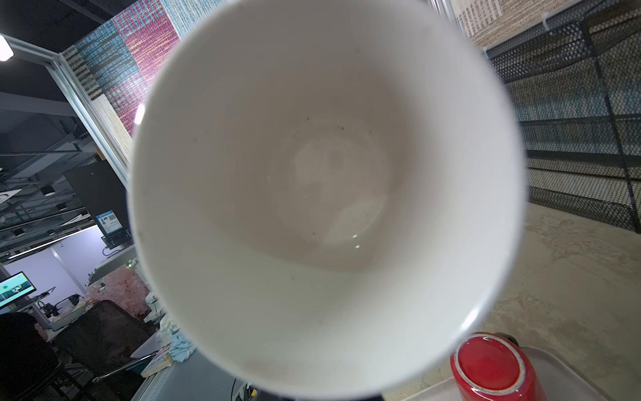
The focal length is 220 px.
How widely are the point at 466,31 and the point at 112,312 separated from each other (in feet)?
8.331

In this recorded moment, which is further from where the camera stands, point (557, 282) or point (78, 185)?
point (78, 185)

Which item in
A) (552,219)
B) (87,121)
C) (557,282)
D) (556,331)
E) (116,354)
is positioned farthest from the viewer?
(116,354)

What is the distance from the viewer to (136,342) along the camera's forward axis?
5.537 ft

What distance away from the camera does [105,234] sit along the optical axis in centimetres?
78.2

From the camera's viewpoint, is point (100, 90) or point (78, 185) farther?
point (78, 185)

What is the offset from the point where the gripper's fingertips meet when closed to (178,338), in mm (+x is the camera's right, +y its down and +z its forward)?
(-498, 417, 715)

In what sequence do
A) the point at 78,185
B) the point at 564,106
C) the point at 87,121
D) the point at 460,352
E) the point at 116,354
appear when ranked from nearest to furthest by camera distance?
the point at 460,352
the point at 564,106
the point at 87,121
the point at 78,185
the point at 116,354

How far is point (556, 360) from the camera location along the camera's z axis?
30.4 centimetres

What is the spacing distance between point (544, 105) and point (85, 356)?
2.424m

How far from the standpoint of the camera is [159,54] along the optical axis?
64.2 centimetres

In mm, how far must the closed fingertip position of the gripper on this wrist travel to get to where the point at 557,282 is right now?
537

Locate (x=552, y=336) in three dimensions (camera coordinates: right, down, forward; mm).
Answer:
(355, 193, 338)

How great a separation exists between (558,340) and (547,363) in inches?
1.73

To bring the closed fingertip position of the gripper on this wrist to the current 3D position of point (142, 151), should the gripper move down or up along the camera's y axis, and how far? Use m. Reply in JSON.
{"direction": "up", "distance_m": 0.061}

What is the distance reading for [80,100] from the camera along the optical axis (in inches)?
25.45

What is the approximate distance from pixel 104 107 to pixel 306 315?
91.3cm

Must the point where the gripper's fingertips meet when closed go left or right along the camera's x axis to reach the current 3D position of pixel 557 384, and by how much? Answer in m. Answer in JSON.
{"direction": "right", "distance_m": 0.311}

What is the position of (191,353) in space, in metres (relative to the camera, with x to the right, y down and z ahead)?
(-0.429, 0.491, 0.767)

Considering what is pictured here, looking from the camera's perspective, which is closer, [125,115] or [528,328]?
[528,328]

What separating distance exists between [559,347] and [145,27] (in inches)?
42.99

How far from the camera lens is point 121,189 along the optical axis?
0.783 metres

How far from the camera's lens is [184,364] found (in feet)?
2.398

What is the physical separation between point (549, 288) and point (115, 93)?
3.706 ft

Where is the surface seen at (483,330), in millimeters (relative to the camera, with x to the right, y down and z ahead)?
(292, 215, 392)

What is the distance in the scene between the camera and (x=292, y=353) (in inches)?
2.41

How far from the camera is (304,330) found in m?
0.069
